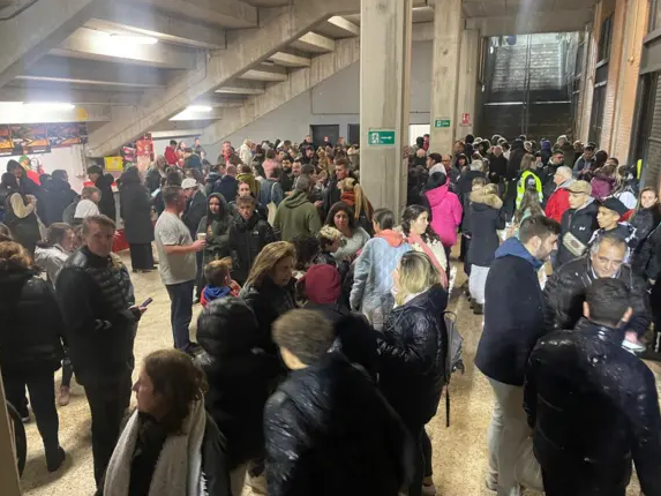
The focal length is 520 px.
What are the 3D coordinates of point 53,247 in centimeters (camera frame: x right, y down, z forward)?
(-243, 0, 456)

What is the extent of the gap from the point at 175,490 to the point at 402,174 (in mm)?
6279

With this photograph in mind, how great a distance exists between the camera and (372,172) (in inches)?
298

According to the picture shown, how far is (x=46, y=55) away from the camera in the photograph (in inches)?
427

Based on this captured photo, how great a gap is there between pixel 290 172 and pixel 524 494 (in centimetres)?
793

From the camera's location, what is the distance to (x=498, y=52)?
24.4m

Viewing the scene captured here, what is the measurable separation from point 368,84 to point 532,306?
504 centimetres

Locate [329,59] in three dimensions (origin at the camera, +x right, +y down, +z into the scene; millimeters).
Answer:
(-47, -7337, 20508)

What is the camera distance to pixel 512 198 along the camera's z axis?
978cm

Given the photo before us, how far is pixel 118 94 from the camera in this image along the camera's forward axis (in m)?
15.0

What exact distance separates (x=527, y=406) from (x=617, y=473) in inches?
18.9

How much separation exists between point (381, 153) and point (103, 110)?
435 inches

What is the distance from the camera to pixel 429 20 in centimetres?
1894

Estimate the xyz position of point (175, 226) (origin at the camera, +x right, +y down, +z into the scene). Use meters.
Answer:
(-1.47, -0.20, 4.97)

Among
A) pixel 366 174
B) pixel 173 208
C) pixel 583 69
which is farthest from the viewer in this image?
pixel 583 69

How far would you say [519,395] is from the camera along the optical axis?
10.2ft

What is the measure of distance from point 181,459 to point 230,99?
2099cm

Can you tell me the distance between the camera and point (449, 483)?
355 cm

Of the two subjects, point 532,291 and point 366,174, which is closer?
point 532,291

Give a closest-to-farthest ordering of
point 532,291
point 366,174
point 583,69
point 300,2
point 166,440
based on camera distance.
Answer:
point 166,440, point 532,291, point 366,174, point 300,2, point 583,69

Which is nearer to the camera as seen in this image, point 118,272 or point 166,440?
point 166,440

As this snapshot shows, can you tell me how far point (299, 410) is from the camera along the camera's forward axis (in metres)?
1.91

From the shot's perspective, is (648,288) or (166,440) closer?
(166,440)
